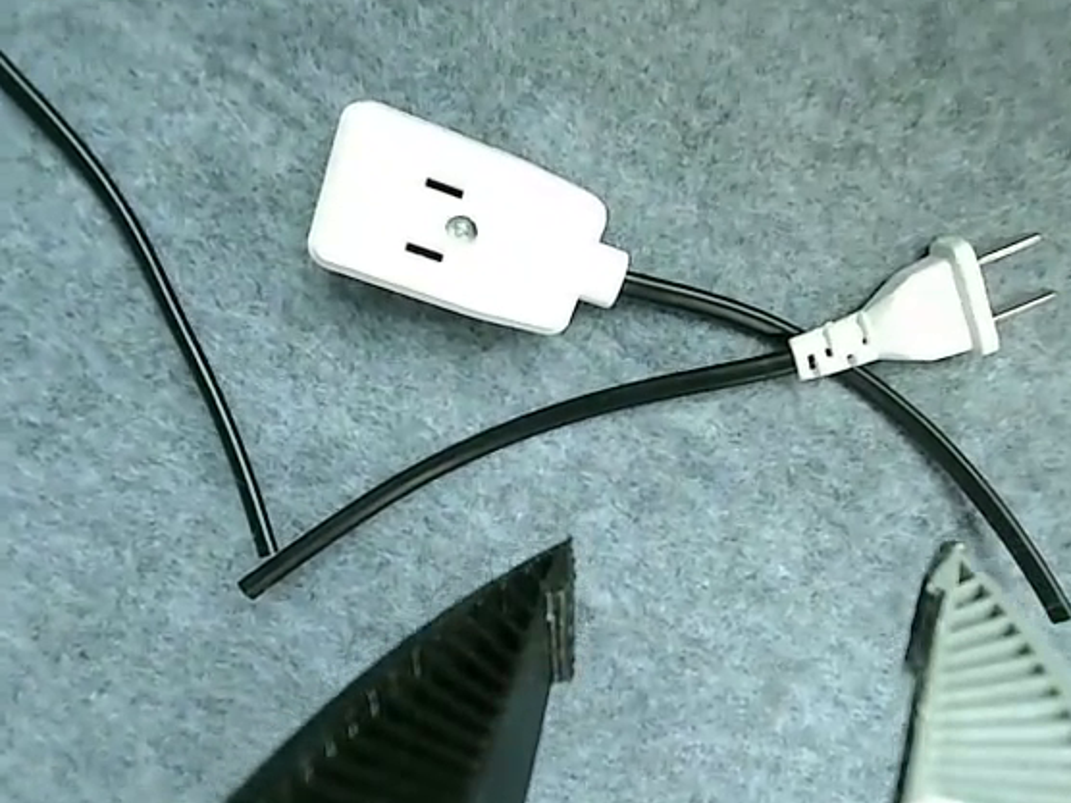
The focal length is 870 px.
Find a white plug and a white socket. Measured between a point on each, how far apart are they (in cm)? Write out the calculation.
White plug: pixel (923, 310), depth ~ 16.9 cm
White socket: pixel (463, 218), depth ~ 15.3 cm
Difference in the image plane ~ 8.8 cm
Depth difference = 16.9 - 15.3 = 1.6 cm
Distance = sqrt(difference in the image plane**2 + depth difference**2) = sqrt(8.8**2 + 1.6**2) = 8.9 cm
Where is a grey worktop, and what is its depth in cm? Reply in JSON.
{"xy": [769, 101], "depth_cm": 16.6}
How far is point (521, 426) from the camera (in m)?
0.187
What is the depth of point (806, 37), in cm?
16.2
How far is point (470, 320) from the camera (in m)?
0.180
